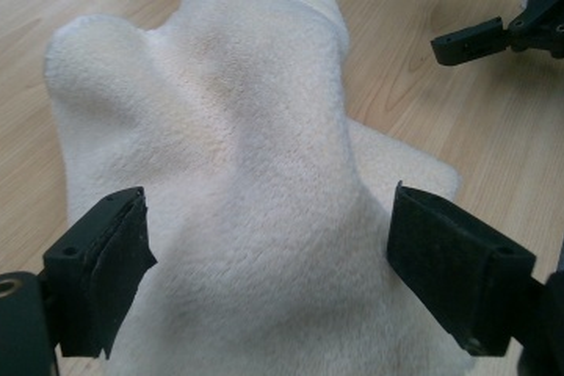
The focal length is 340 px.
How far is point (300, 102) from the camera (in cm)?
14.1
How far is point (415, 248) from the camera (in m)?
0.087
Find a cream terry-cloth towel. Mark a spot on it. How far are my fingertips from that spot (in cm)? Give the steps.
Where the fingertips would meet: at (262, 210), depth ≈ 11.4 cm
Cream terry-cloth towel: at (198, 102), depth ≈ 17.0 cm
Ahead = object depth - fingertip depth = 17.0 - 11.4 = 5.6 cm
Right of the fingertips ≈ -2.7 cm
Down from the fingertips ≈ -5.0 cm
Straight-line distance = √(ahead² + right² + down²) = √(5.6² + (-2.7)² + (-5.0)²) = 8.0 cm
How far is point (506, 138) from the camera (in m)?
0.248
